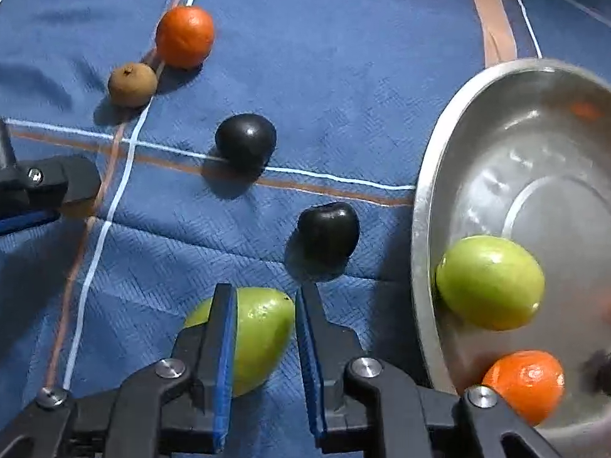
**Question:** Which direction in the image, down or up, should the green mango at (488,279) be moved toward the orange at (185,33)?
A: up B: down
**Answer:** A

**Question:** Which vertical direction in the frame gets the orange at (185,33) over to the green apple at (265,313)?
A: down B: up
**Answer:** A

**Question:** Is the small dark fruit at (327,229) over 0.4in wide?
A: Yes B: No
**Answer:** A

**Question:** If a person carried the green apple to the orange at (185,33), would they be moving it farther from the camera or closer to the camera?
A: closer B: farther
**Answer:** B

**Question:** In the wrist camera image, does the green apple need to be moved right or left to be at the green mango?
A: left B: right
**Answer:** B

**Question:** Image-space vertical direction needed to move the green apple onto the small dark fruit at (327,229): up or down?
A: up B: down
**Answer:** A

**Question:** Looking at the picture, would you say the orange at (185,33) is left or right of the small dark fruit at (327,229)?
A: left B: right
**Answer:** A

